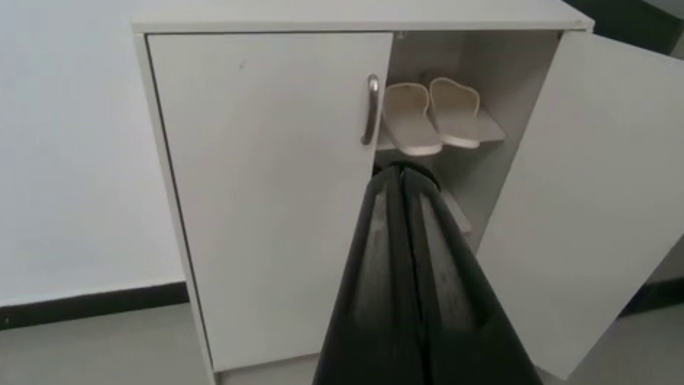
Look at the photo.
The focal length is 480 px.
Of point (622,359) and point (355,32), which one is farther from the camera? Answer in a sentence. I'd go with point (622,359).
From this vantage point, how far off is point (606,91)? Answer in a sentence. Point (606,91) sits about 582 millimeters away.
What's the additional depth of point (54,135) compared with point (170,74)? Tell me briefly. About 322 millimeters.
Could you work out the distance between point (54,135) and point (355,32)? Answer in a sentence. That's roughly 569 millimeters.
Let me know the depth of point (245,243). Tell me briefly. Looks like 648 millimeters.
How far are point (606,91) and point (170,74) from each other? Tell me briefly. Straight line: 508 millimeters.
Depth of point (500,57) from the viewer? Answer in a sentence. Point (500,57) sits about 735 millimeters away.
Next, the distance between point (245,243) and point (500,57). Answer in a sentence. I'd say 477 millimeters.
